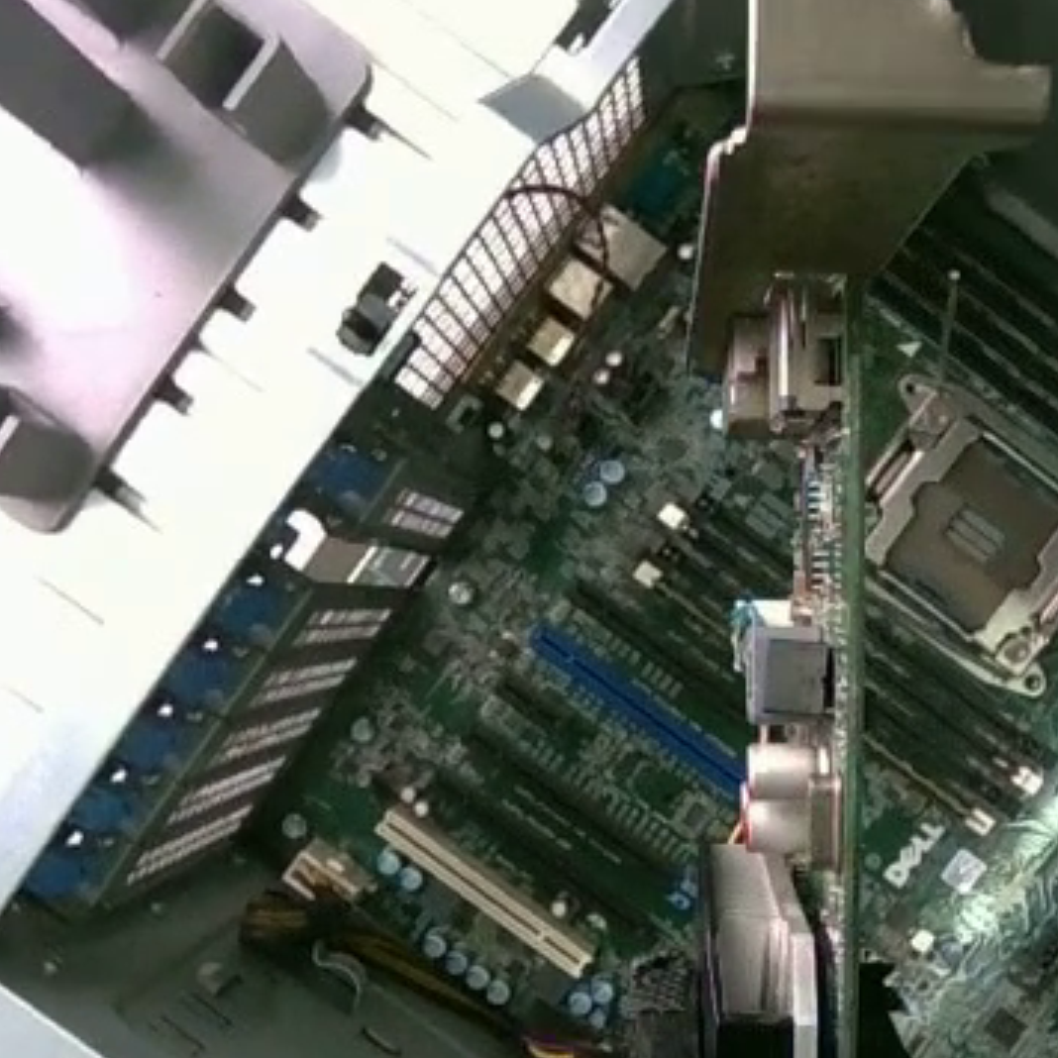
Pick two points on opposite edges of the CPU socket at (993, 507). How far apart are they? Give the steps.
Physical span ≈ 7.1 cm
Opposite edges: (916, 614), (1038, 446)
Span in pixels = √((1038 - 916)² + (614 - 446)²) = 208 px
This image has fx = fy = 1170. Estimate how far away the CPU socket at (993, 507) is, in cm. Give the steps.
Distance from the camera = focal length · physical span / span in pixels = 1170 · 7.1 / 208 = 39.9 cm
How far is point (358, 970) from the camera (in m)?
0.370
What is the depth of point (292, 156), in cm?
41.1
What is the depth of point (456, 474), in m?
0.355
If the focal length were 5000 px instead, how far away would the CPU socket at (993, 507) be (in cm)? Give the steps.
Distance from the camera = focal length · physical span / span in pixels = 5000 · 7.1 / 208 = 170.7 cm
